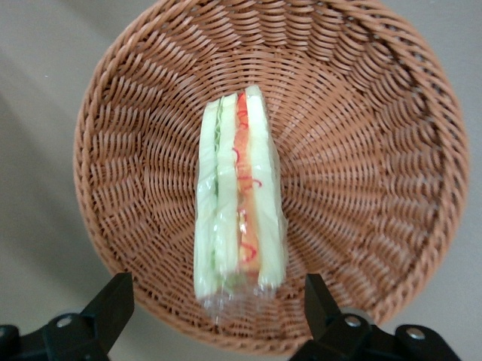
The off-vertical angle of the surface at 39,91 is 90 degrees.
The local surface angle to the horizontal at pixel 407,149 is 66 degrees.
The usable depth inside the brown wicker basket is 4.3 centimetres.
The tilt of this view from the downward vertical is 15 degrees.
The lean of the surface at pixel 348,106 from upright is 82 degrees.
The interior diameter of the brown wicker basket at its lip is 27.8 centimetres.
